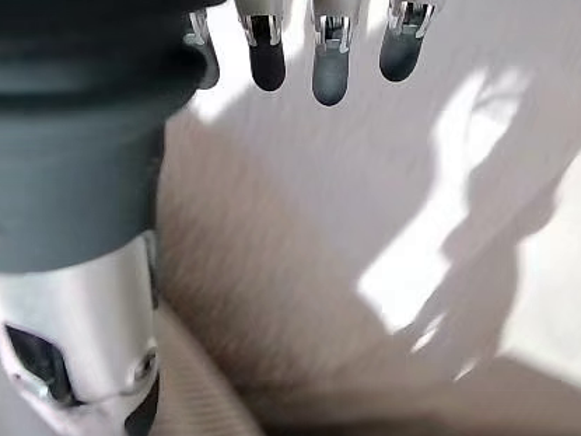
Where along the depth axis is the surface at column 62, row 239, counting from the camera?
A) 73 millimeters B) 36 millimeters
A
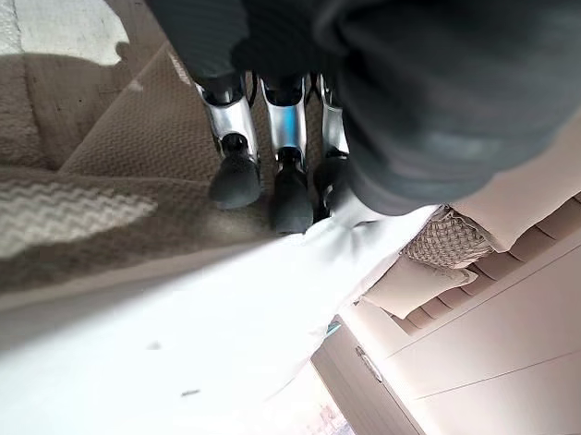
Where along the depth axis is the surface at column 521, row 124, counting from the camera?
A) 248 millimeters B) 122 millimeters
B
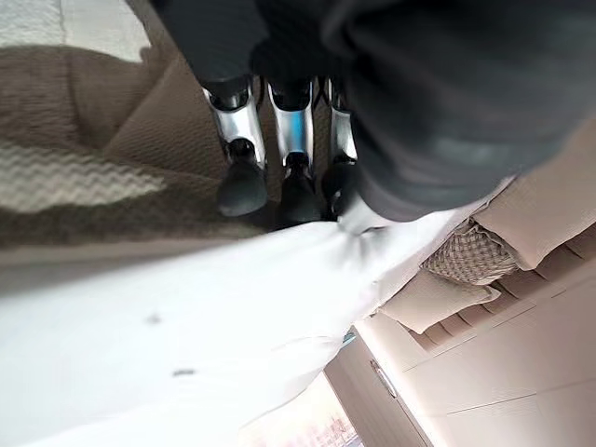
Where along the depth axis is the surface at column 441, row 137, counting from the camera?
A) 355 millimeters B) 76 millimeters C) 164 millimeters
B
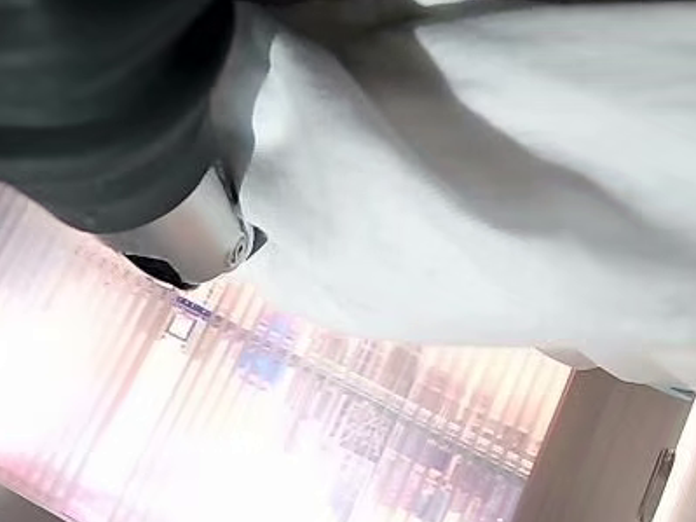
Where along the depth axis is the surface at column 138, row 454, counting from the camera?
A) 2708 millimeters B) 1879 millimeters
B
